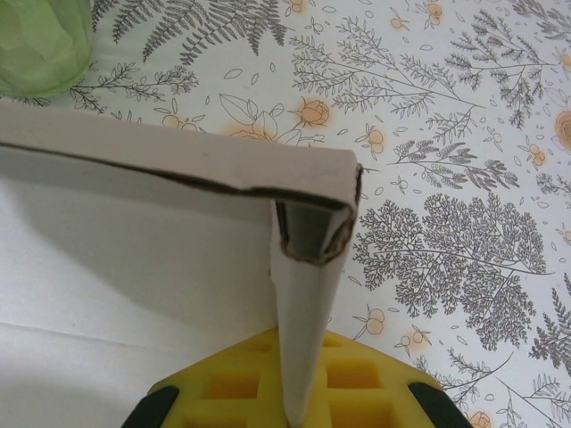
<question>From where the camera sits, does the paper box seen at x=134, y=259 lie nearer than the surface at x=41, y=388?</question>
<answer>Yes.</answer>
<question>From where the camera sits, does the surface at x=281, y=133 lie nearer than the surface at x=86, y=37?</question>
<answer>No.</answer>
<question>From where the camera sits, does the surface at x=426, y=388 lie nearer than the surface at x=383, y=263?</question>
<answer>Yes.</answer>
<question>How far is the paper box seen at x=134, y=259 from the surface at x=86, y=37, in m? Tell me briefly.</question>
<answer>Approximately 0.12 m.</answer>
